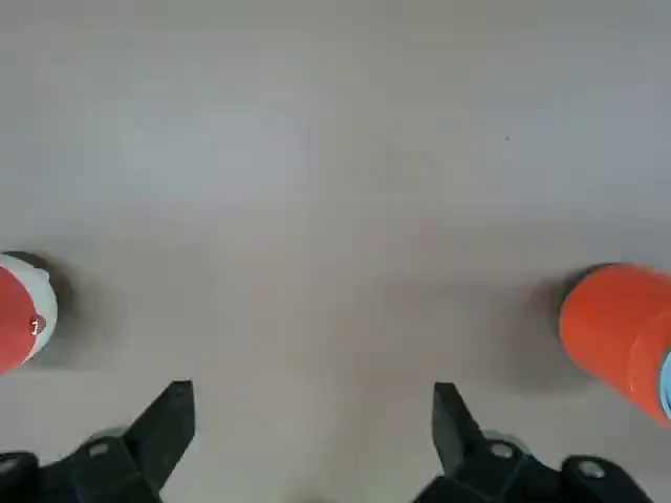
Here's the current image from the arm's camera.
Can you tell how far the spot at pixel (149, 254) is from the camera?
60.3 centimeters
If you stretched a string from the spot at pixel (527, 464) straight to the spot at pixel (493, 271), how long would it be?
55.0 centimeters
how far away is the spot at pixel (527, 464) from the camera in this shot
9.3 centimeters
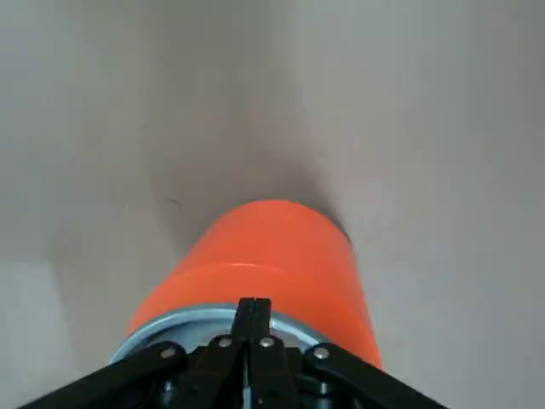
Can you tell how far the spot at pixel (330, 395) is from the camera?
10.0 centimeters
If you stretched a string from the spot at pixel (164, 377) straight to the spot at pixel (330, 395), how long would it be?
5.1 centimeters
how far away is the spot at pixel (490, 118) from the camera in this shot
29.4 centimeters
